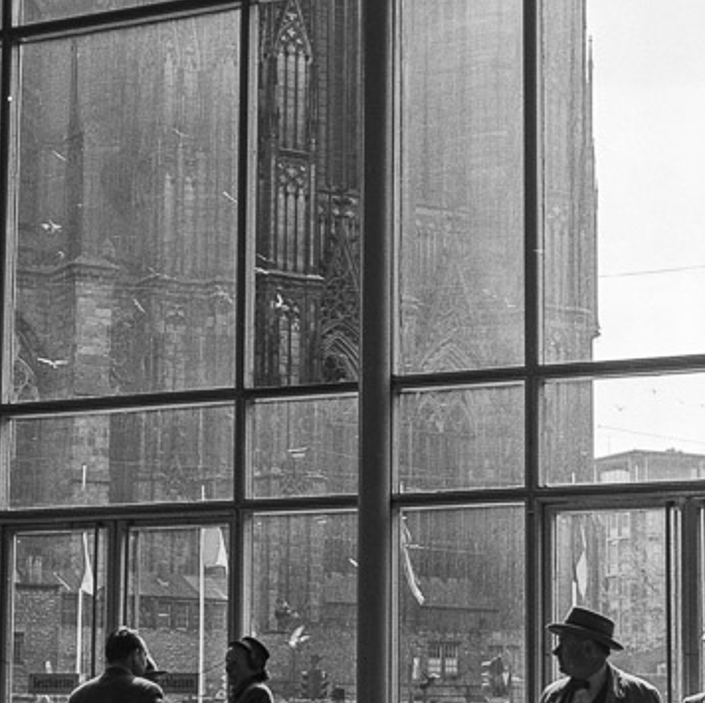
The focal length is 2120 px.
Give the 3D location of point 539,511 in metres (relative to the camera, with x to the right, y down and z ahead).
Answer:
(1.15, 0.99, 13.02)

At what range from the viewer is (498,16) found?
13.9m

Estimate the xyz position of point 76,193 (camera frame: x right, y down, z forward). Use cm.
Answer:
(-198, -113, 1515)

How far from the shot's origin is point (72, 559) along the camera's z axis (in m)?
14.6

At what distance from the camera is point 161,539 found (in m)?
14.4

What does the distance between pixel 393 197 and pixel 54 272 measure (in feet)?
8.92

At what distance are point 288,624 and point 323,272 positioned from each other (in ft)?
7.64

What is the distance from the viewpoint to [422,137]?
13905 mm

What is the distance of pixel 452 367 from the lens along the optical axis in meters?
13.5

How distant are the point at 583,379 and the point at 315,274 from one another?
1997 millimetres

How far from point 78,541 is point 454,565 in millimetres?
2840

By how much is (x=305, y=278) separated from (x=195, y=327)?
0.92 m

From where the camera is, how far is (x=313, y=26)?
1447 centimetres

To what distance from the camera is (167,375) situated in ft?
47.5

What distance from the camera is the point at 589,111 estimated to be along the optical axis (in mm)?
13637

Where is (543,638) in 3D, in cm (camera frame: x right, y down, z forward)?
(116, 175, 1285)

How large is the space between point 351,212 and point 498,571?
101 inches

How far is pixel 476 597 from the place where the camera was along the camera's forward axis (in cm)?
1324
